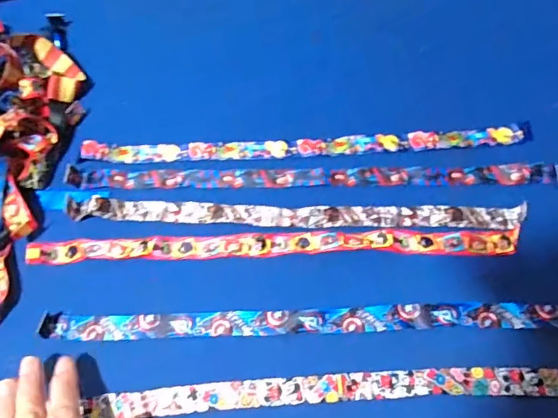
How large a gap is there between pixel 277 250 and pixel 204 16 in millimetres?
428

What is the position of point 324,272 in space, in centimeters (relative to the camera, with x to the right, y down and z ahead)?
(4.0, 5.6, 41.7)

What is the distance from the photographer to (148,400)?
0.370m

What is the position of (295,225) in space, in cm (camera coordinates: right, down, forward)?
(1.5, 1.5, 42.7)

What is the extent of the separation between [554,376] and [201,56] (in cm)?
58.2

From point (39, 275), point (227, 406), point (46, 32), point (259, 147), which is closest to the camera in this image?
point (227, 406)

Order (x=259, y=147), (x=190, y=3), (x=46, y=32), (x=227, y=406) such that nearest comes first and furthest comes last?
(x=227, y=406), (x=259, y=147), (x=46, y=32), (x=190, y=3)

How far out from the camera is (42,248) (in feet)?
1.389

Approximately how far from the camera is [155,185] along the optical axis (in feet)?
1.486

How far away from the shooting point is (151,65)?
0.686 meters

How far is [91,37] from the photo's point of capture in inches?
25.45

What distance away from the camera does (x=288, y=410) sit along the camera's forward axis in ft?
1.207

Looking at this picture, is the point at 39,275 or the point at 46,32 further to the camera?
the point at 46,32

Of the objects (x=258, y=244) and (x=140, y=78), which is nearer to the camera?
(x=258, y=244)

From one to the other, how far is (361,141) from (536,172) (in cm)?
16.0

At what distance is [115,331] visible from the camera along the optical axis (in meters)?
0.392

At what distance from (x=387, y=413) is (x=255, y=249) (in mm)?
168

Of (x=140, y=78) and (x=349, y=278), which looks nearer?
(x=349, y=278)

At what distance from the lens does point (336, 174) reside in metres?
0.453

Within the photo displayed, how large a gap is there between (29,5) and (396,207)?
52.8cm

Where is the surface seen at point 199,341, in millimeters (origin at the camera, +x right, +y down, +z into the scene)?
(-65, 109, 387)

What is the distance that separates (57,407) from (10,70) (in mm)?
336

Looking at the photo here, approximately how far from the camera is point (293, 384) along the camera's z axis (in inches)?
14.57
